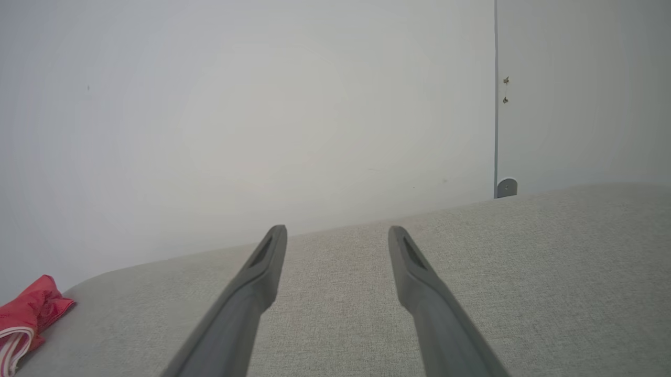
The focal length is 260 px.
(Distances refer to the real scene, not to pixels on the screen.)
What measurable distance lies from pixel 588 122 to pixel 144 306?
82.1 cm

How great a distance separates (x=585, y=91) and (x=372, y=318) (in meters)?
0.55

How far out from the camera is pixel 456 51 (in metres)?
0.43

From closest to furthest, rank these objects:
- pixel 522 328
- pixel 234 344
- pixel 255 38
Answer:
pixel 234 344 < pixel 522 328 < pixel 255 38

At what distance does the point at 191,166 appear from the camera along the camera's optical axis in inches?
21.74

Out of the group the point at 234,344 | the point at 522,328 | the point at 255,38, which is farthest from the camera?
the point at 255,38

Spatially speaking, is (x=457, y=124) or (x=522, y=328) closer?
(x=522, y=328)

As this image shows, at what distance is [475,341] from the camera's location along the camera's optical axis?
61mm

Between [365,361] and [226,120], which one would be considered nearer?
[365,361]

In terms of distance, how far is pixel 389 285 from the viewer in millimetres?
270

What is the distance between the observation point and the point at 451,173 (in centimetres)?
52.9

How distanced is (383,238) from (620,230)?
9.60 inches

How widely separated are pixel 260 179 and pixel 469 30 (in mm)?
474

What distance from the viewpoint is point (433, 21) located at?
0.41m

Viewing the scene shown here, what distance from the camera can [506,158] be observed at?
20.03 inches

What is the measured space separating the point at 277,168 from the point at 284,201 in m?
0.08

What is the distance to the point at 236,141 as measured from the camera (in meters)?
0.52

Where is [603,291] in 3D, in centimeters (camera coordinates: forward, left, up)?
(19.7, -21.9, -8.4)

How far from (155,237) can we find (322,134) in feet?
1.66

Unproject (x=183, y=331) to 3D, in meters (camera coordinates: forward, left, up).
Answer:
(0.294, 0.174, -0.168)

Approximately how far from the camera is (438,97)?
463 mm

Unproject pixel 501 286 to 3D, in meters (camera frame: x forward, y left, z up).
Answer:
(0.231, -0.153, -0.090)
